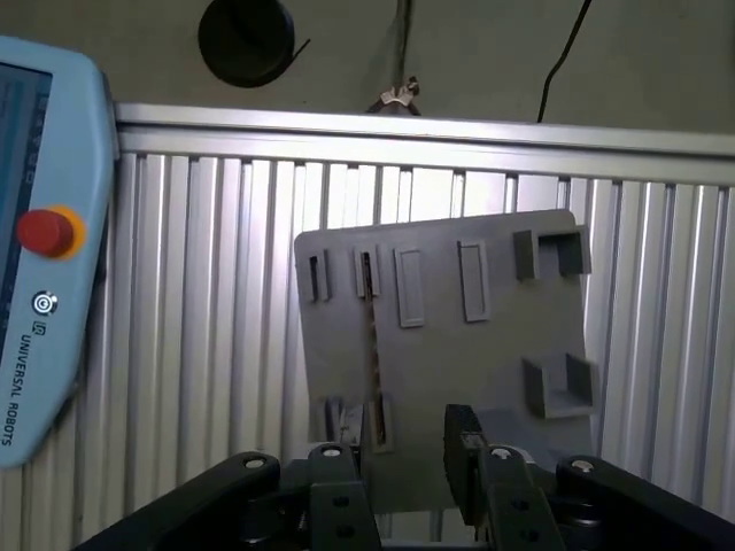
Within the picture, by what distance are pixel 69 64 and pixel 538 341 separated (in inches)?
14.91

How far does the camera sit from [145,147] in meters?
0.337

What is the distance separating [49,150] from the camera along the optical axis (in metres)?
0.305

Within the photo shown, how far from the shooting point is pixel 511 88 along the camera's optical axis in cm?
112.0

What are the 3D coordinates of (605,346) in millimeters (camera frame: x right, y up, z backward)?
(179, -50, -340)

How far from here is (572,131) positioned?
1.099 ft

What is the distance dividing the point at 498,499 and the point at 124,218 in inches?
13.25

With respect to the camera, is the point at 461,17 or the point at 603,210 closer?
the point at 603,210

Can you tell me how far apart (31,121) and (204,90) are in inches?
36.73

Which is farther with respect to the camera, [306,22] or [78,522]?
[306,22]

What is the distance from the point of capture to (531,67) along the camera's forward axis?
112.0 centimetres

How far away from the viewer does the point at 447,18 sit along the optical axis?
1122 mm

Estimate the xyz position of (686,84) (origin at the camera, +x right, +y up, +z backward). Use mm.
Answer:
(792, 489, -1118)

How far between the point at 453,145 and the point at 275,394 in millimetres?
229

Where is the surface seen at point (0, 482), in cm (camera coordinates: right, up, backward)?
(-28.4, -15.6, -34.8)

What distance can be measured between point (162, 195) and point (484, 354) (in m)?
0.266

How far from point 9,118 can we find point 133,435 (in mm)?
241

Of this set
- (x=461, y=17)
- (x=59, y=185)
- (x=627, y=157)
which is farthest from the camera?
(x=461, y=17)

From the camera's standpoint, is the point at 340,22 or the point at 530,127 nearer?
the point at 530,127

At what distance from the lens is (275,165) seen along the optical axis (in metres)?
0.338

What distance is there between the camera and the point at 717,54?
111.7 centimetres

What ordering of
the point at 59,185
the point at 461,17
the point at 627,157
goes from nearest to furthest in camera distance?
the point at 59,185
the point at 627,157
the point at 461,17

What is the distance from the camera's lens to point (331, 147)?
336 millimetres
